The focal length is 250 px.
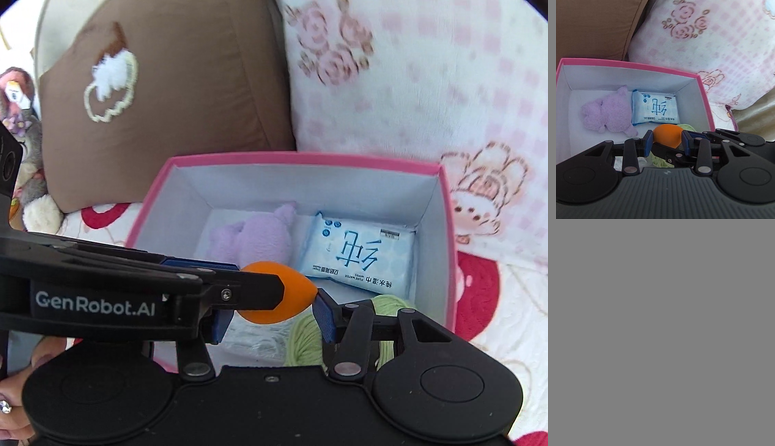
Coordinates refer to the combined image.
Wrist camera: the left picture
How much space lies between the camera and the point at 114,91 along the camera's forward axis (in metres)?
0.236

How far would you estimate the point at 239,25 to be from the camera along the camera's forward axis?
16.7cm

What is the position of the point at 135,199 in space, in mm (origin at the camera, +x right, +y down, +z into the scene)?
(-245, -67, 410)

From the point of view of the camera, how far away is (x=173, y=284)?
7.2cm

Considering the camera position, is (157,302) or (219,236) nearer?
(157,302)

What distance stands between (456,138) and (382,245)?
133mm

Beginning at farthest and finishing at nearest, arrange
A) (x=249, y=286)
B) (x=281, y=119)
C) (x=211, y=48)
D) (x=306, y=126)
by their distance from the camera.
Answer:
(x=281, y=119)
(x=306, y=126)
(x=211, y=48)
(x=249, y=286)

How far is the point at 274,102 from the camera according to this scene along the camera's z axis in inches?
9.33

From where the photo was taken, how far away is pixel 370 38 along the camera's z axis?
0.130 meters

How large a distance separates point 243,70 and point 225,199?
0.173 metres

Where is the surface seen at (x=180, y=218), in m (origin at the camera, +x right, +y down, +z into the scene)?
(-0.113, -0.023, 0.302)

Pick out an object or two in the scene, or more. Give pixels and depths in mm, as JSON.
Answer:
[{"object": "box", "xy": [301, 160], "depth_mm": 226}]

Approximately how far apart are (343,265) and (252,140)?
0.159 metres

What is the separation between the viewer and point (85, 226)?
44.8 centimetres

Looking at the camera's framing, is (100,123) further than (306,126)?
Yes

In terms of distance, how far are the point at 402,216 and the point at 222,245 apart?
0.203m

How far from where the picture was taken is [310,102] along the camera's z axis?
206 millimetres

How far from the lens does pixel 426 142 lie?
0.171 m
